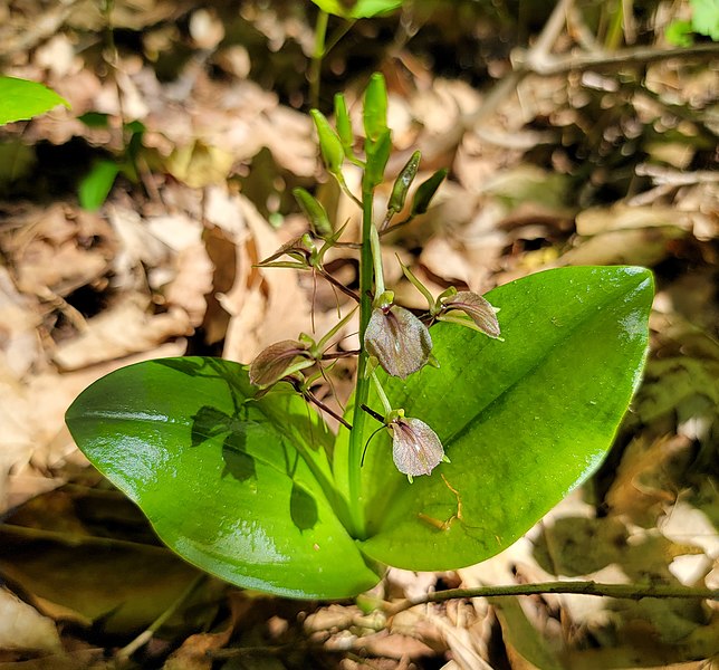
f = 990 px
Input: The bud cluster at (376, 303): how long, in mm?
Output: Around 63mm.
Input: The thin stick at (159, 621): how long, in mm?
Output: Around 23mm.
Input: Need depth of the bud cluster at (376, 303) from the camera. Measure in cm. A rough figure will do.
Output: Around 15cm.
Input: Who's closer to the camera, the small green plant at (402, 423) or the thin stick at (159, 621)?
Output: The small green plant.
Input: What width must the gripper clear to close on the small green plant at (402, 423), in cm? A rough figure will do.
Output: Around 9cm.
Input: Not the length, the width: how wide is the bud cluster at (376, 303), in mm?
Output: Around 35mm.
